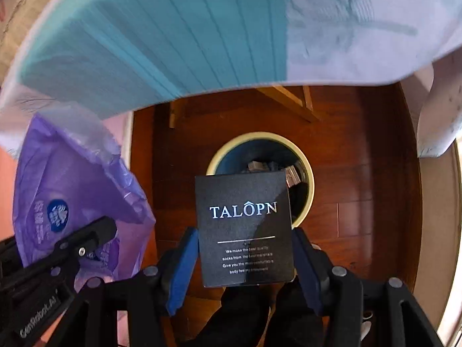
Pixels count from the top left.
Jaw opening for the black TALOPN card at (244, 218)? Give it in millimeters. 56mm
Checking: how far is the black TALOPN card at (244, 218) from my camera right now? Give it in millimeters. 121mm
